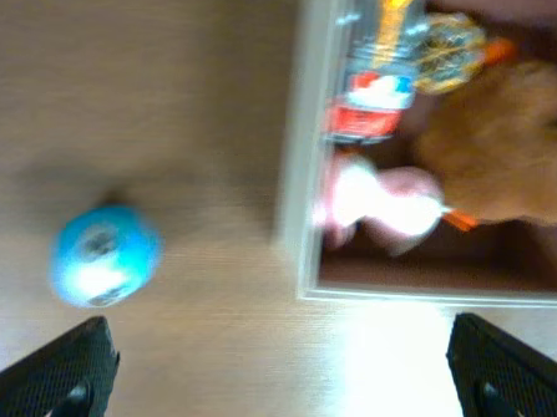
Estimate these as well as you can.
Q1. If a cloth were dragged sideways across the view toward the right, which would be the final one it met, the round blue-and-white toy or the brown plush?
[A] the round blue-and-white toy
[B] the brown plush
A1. [B] the brown plush

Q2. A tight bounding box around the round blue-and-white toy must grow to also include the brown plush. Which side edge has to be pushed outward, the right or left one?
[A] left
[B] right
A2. [B] right

